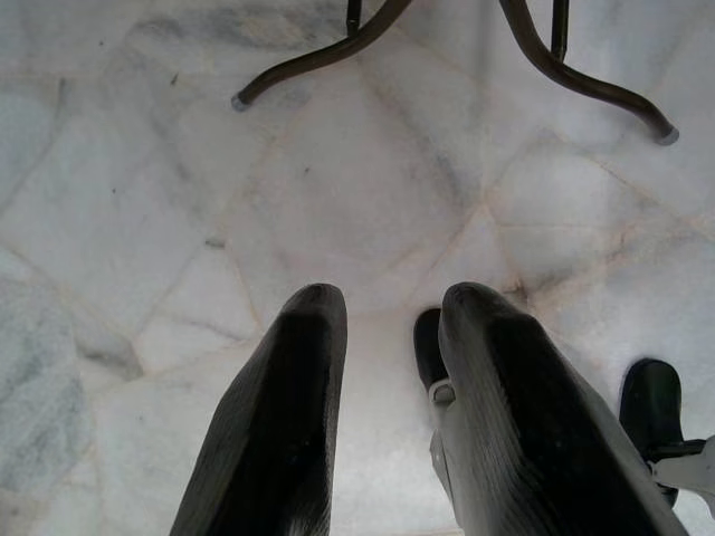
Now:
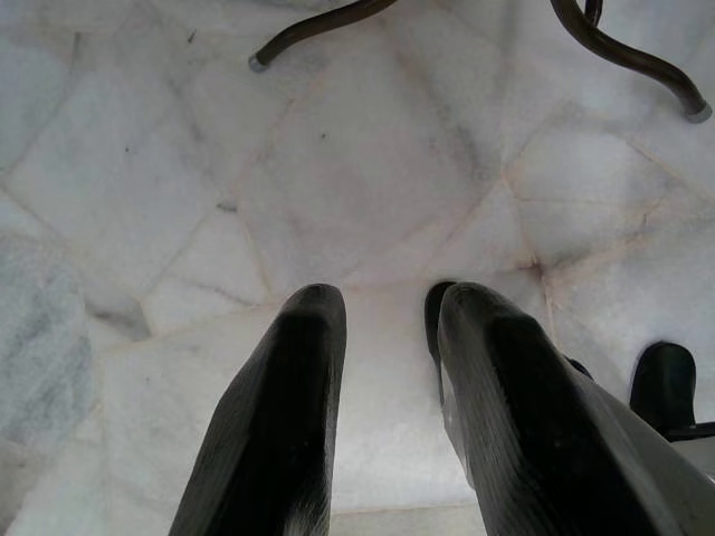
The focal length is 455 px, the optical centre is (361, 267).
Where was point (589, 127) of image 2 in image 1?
[563, 153]
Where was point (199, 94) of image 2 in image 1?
[184, 134]
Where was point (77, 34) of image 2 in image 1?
[62, 80]
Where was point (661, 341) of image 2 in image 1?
[646, 357]
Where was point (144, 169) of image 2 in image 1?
[132, 209]
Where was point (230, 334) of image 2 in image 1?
[222, 369]
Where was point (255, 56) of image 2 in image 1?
[237, 96]
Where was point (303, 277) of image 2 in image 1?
hidden
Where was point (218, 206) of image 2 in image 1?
[206, 242]
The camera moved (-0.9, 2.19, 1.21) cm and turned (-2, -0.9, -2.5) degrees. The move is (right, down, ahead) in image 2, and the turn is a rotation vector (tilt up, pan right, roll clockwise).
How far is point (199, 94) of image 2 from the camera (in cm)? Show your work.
Match in image 1: (184, 134)
Lens distortion: small
Corrected for the turn = (184, 134) rotated by (2, 0.9, 2.5) degrees = (197, 110)
Shift in y = 110 − 94 = 16 px
Pixels from centre = 110 − 267 = -157 px
Depth = (focal length × move down − pixels from centre × move ahead) ÷ shift = (455 × 2.19 − (-157) × 1.21) ÷ 16 = (996.45 − (-189.97)) ÷ 16 = 1186.42 ÷ 16 = 74.2 cm
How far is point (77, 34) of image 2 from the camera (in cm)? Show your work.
Match in image 1: (62, 80)
Lens distortion: small
Corrected for the turn = (62, 80) rotated by (2, 0.9, 2.5) degrees = (76, 50)
Shift in y = 50 − 34 = 16 px
Pixels from centre = 50 − 267 = -217 px
Depth = (focal length × move down − pixels from centre × move ahead) ÷ shift = (455 × 2.19 − (-217) × 1.21) ÷ 16 = (996.45 − (-262.57)) ÷ 16 = 1259.02 ÷ 16 = 78.7 cm
